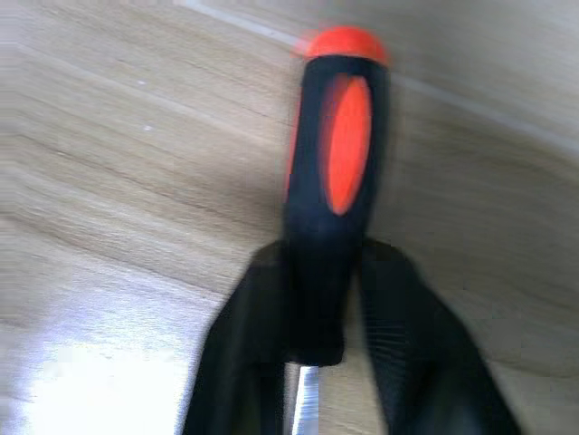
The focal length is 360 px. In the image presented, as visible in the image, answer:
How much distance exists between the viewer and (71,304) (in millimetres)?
103

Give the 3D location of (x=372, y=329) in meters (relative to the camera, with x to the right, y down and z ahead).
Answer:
(0.018, 0.023, 0.075)

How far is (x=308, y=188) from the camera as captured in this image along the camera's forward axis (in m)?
0.088

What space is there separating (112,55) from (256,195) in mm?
60

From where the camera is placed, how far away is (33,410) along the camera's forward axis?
0.102 meters

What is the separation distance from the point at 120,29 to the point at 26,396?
11.1 centimetres

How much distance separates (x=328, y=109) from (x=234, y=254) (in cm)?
4.8

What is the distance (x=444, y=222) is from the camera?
0.109m

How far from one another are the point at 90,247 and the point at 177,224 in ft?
0.086

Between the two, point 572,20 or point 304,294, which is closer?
point 304,294

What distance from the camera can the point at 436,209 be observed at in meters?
0.109

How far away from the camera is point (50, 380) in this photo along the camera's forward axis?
102 millimetres

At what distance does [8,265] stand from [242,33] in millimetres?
96

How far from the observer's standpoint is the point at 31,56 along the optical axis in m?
0.103

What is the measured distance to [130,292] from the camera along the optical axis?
104 mm

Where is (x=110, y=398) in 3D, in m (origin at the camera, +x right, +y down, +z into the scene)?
(-0.052, 0.053, 0.103)

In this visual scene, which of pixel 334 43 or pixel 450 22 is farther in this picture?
pixel 450 22

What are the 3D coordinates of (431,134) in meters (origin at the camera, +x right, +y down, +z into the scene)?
(0.044, -0.026, 0.109)

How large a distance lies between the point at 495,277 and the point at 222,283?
0.085 m

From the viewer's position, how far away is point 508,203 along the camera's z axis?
11.2 cm
